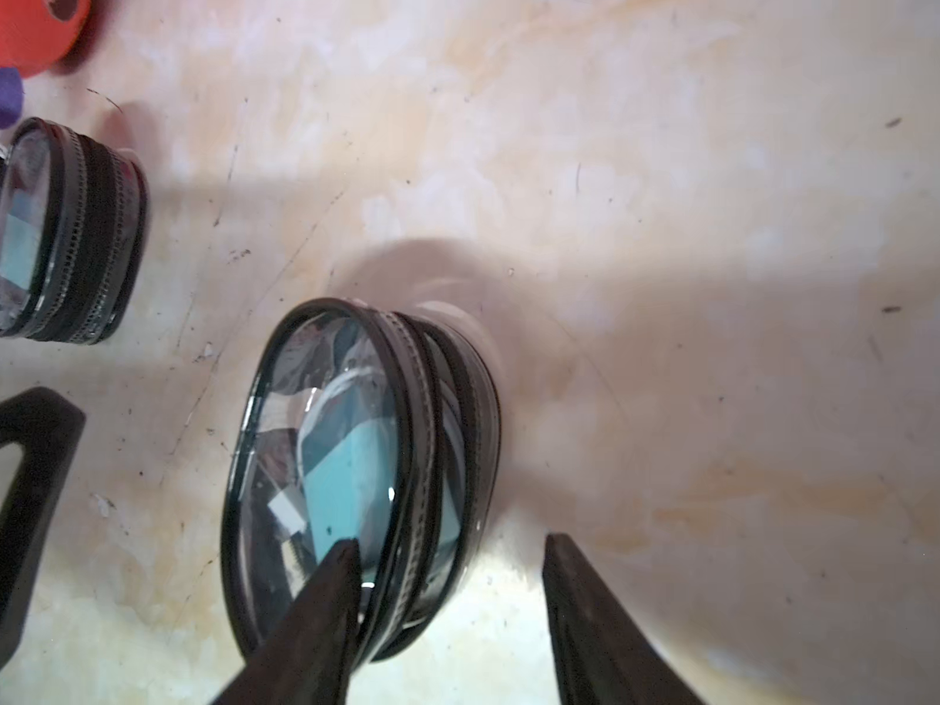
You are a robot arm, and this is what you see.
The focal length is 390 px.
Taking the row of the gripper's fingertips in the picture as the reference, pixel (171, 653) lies below it.
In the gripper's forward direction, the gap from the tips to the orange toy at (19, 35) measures 181 millimeters.
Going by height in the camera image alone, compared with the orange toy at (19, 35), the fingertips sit lower.
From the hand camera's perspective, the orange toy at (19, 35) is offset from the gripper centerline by 130 millimeters up.
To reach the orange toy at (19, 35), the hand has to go left.
